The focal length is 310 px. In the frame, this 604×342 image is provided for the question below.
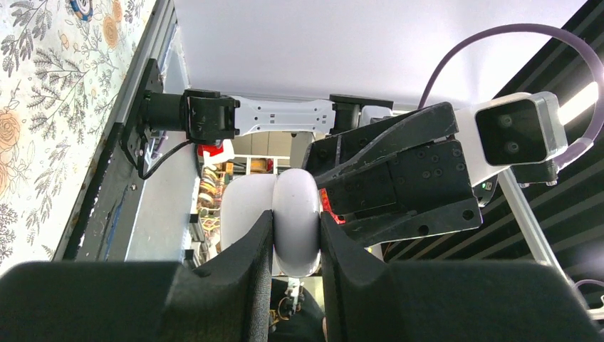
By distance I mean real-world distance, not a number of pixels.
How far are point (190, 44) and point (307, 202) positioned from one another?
2.503 ft

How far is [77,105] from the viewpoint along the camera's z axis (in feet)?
1.078

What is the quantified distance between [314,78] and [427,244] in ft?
10.986

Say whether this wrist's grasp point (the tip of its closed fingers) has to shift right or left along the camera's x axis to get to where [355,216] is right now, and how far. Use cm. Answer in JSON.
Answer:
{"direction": "right", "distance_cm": 4.2}

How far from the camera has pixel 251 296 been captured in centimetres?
7.3

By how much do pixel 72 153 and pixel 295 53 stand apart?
60.6cm

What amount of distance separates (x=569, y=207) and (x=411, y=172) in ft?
8.524

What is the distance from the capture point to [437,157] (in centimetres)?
20.8

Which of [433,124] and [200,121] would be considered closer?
[433,124]

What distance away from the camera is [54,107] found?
0.292 metres

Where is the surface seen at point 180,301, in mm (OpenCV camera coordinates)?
(-16, 17, 40)

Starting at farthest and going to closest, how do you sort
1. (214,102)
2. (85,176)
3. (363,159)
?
(214,102) > (85,176) > (363,159)

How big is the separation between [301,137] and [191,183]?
48.5 centimetres

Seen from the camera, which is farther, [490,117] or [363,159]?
[490,117]

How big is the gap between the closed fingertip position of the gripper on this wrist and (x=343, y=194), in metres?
0.090

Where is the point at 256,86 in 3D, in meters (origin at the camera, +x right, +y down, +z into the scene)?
(-0.136, -0.254, 0.889)

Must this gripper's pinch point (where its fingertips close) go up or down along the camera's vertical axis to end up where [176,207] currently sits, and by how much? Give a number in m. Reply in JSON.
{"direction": "down", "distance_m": 0.064}

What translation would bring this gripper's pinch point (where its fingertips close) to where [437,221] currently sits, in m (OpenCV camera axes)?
(0.091, 0.013, 0.053)

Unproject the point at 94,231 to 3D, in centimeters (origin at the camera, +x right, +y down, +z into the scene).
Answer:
(-25.5, 7.0, 36.9)

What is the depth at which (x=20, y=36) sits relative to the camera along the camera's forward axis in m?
0.250

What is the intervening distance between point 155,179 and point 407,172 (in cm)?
51.8

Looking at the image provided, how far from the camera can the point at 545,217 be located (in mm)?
2265

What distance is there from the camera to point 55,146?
11.63 inches

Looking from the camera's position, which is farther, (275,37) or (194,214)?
(194,214)

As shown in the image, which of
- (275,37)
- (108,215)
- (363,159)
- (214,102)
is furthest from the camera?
(275,37)

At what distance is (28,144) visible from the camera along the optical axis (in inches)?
10.31

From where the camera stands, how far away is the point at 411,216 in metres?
0.199
